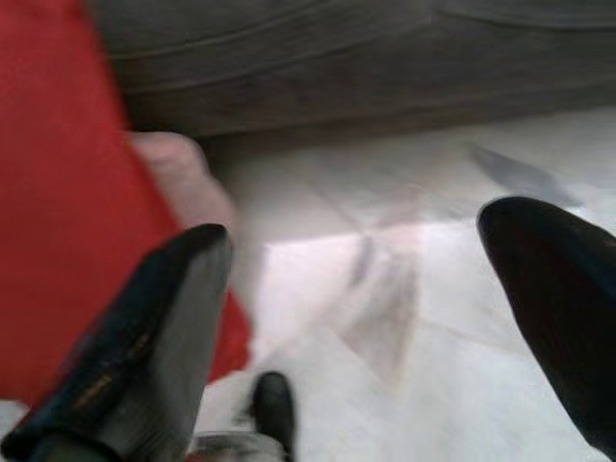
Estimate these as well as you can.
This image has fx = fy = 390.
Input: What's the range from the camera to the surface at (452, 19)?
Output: 34.2 centimeters
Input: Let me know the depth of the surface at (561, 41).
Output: 37.3 centimeters
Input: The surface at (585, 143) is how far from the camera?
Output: 84.0 centimeters
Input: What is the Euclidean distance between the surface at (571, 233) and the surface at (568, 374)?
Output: 2.6 centimeters
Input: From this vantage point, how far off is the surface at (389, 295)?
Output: 66.5 centimeters
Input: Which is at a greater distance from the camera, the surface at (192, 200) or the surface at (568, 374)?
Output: the surface at (192, 200)
